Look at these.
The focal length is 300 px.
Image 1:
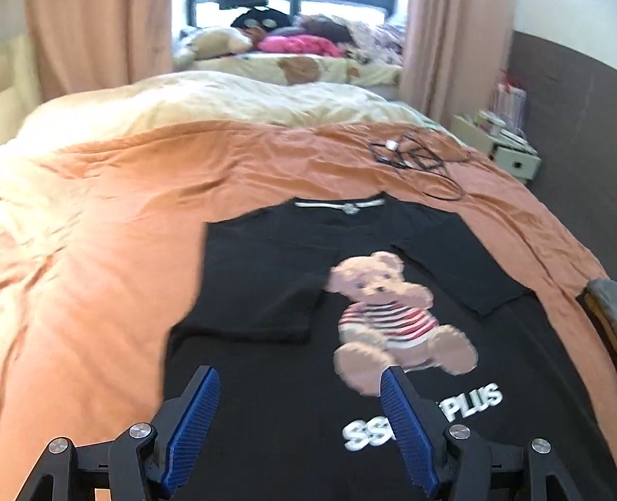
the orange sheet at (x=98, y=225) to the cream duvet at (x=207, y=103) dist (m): 0.483
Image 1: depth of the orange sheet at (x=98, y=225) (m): 0.499
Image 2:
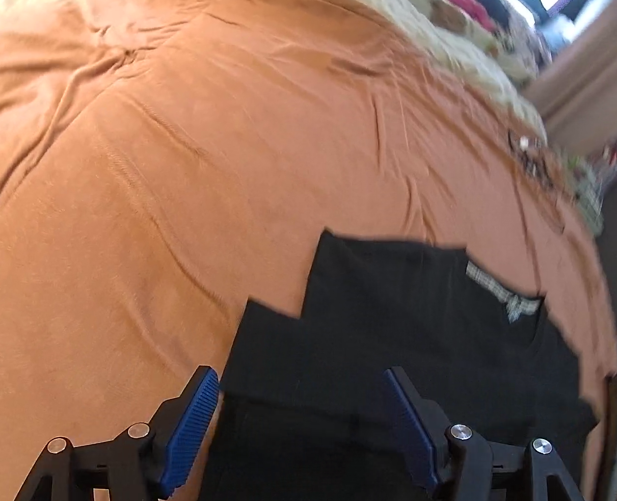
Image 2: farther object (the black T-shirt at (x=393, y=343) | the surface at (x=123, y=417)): black T-shirt at (x=393, y=343)
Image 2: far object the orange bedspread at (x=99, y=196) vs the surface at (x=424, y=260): surface at (x=424, y=260)
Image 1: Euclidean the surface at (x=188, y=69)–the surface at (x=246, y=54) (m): 0.295
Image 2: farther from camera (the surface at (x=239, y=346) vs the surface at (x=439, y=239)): surface at (x=439, y=239)
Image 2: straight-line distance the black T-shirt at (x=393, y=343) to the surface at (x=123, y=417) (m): 0.190
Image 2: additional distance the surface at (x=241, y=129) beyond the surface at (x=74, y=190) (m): 0.096
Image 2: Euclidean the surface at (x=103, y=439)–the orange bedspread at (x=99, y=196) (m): 0.172
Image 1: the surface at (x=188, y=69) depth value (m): 1.107
